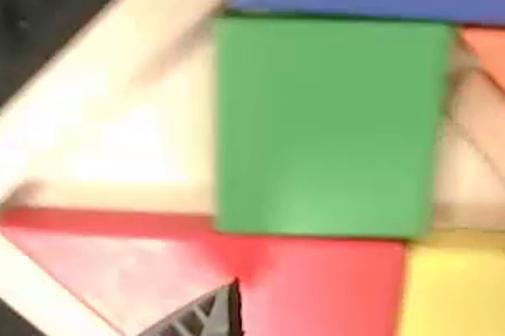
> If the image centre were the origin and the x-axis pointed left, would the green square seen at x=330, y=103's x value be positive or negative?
negative
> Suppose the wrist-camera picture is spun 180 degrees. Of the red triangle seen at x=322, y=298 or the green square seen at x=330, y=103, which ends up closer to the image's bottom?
the green square
